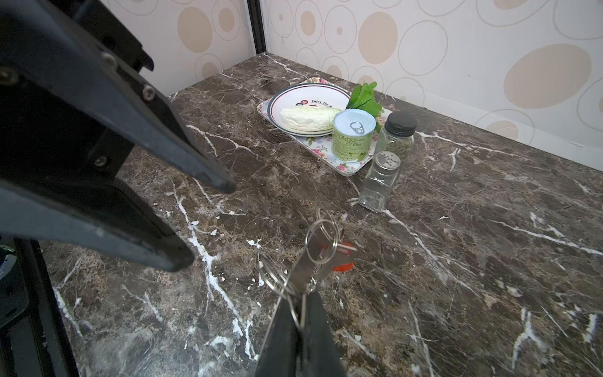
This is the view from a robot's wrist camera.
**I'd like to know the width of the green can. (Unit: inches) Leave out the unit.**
2.6

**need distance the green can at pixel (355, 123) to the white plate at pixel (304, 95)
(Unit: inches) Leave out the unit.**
8.5

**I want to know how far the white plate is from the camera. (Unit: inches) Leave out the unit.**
21.1

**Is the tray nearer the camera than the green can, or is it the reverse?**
green can

